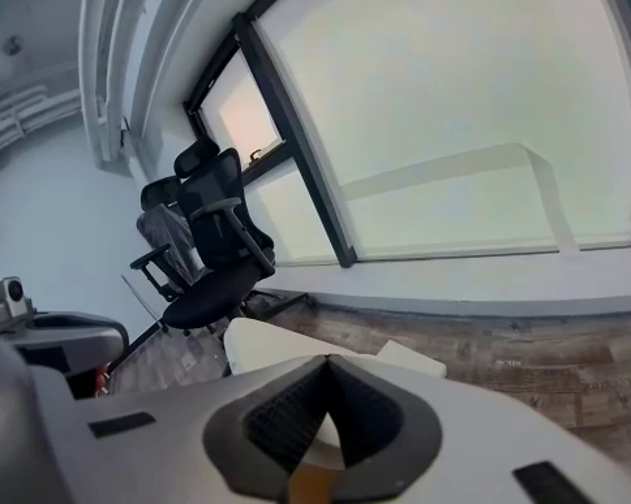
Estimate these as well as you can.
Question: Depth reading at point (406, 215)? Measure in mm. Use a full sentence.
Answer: Point (406, 215) appears at a camera distance of 960 mm.

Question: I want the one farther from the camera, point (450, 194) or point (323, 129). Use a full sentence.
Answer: Of point (450, 194) and point (323, 129), the one sitting further away is point (323, 129).

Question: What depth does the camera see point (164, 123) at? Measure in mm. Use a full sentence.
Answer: Point (164, 123) sits 1242 mm from the camera.

